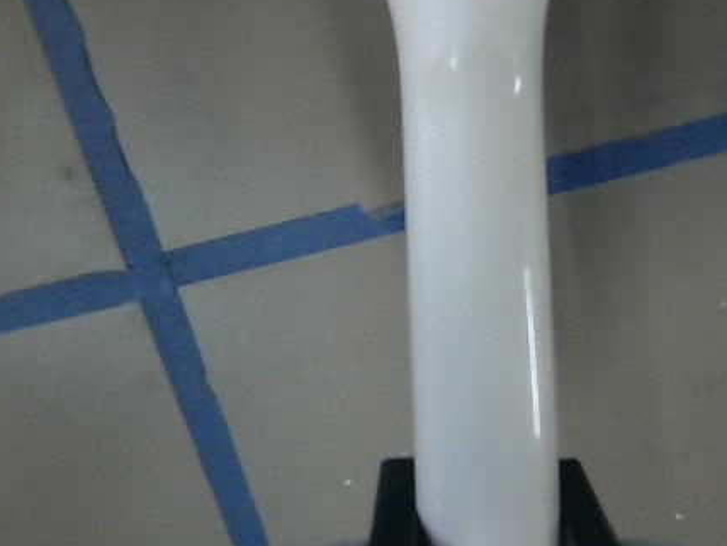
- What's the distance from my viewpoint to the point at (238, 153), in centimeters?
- Somewhere near 18.8 centimeters.
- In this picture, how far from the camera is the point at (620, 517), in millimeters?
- The camera is 234 millimeters from the point at (620, 517).
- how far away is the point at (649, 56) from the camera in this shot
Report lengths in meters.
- Estimated at 0.182 meters.
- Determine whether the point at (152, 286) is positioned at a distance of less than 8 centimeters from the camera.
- nope
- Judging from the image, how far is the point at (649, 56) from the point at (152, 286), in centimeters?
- Around 13.4 centimeters.
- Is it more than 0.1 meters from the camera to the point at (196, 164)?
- yep
